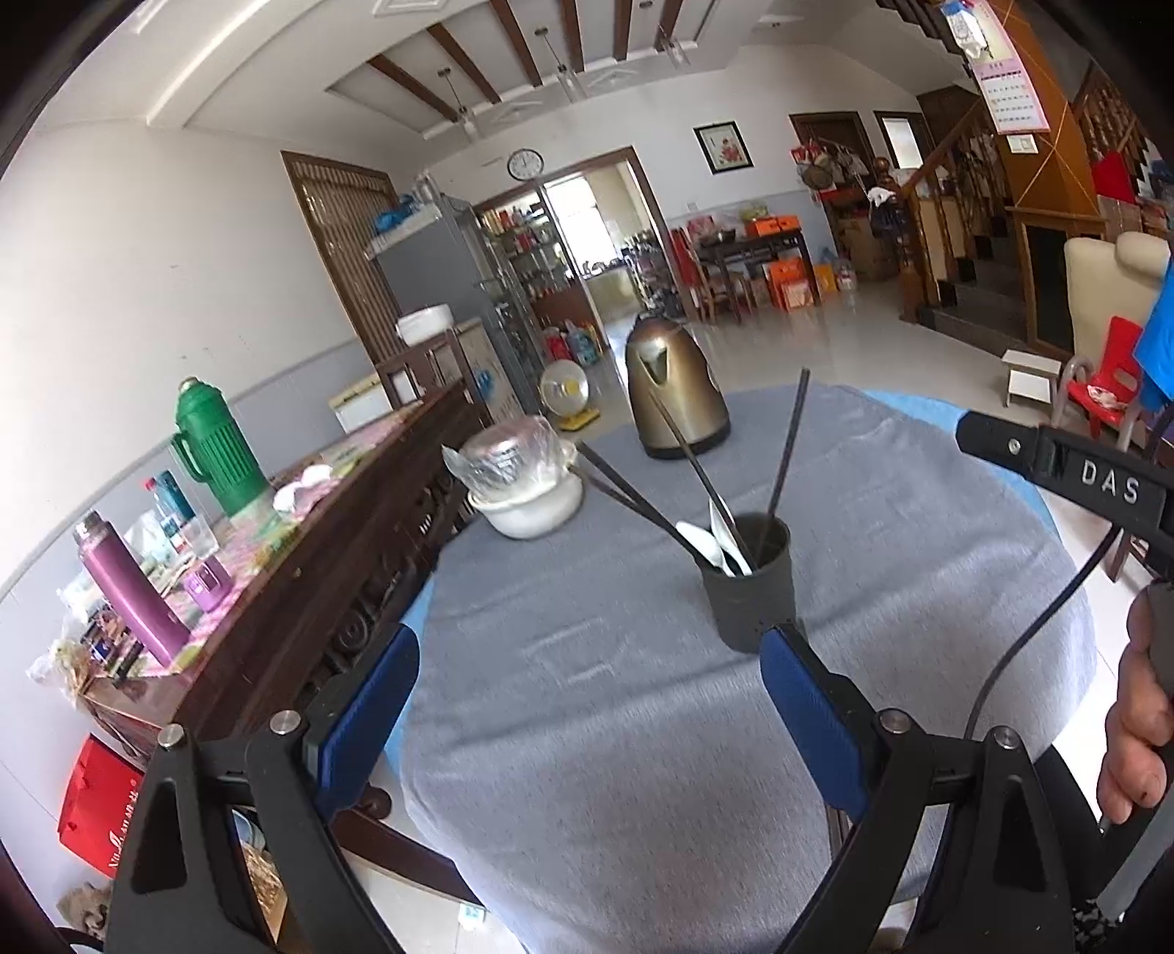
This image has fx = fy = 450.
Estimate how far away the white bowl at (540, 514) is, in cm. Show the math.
True size: about 14.2 cm
Edge pixels: (488, 520), (582, 497)
Size in the image = sqrt((582 - 488)^2 + (520 - 497)^2) = 97 px
Depth = focal length * true size / size in the image = 450 * 14.2 / 97 = 65.9 cm
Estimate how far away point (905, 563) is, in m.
0.35
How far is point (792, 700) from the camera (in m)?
0.09
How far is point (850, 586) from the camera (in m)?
0.36
